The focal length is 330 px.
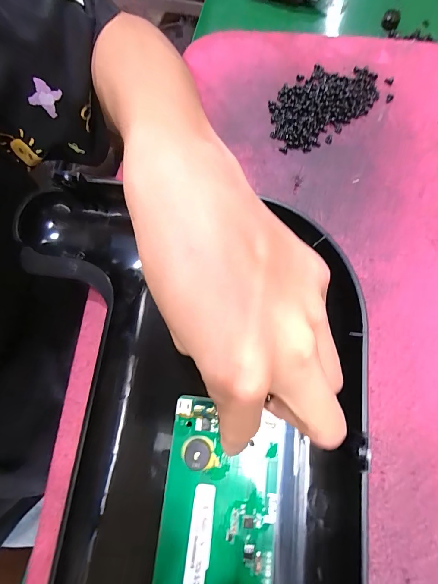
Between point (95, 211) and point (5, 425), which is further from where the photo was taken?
point (5, 425)

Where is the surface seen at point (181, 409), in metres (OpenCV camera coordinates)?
(-0.020, 0.063, 0.195)

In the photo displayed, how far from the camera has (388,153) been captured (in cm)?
22.7

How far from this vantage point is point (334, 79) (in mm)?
233

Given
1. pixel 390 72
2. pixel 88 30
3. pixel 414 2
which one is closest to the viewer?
pixel 88 30

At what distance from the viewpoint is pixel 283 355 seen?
0.407 feet

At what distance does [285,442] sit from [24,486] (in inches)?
11.62

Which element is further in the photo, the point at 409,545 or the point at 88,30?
the point at 88,30

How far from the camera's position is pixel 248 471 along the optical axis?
7.66 inches

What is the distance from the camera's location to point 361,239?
221mm

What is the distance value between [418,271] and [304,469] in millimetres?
142

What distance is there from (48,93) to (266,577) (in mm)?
313

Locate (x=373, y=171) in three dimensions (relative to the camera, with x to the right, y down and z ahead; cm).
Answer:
(11.3, -8.8, 22.5)

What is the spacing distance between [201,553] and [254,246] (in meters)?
0.164

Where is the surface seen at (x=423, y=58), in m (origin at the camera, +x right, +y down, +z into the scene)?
(0.167, -0.192, 0.241)

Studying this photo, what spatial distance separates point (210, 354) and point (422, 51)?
0.303 metres

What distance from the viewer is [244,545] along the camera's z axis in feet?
0.619

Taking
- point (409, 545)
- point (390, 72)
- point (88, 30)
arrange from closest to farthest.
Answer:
point (409, 545), point (88, 30), point (390, 72)

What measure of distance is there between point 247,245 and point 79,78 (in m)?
0.193

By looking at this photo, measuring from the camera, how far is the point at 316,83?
235 mm

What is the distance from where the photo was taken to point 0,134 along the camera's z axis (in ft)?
0.829

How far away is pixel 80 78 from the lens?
22.0 cm

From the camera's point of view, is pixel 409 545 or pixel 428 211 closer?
pixel 409 545
